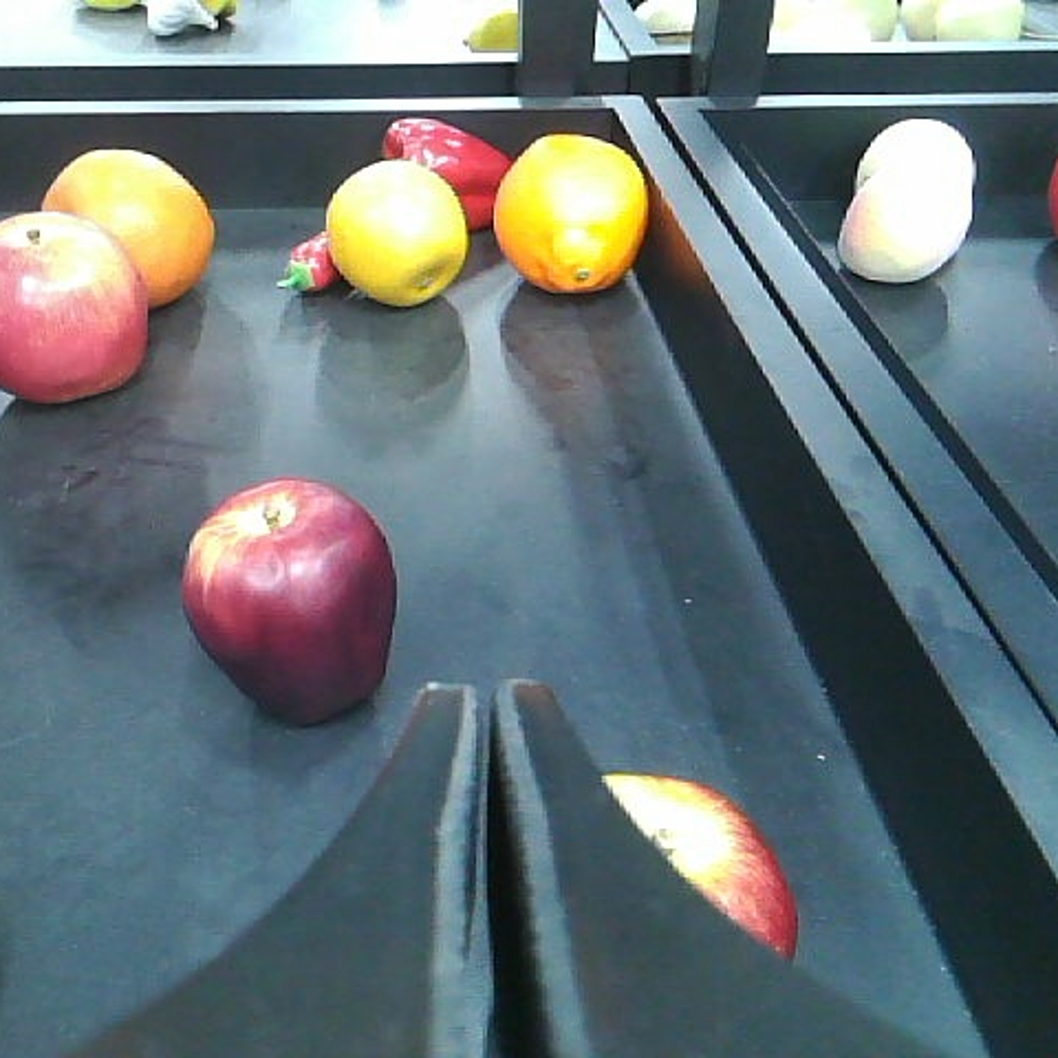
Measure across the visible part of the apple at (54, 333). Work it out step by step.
Real size: about 9.3 cm
Opposite edges: (25, 215), (71, 399)
Size in pixels = sqrt((71 - 25)^2 + (399 - 215)^2) = 190 px
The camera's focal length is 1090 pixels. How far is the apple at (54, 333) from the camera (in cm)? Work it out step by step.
Depth = focal length * real size / size in pixels = 1090 * 9.3 / 190 = 53.4 cm
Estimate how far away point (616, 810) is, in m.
0.091
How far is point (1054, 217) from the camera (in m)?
0.717
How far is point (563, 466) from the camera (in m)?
0.540
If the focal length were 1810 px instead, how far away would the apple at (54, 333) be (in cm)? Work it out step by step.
Depth = focal length * real size / size in pixels = 1810 * 9.3 / 190 = 88.6 cm
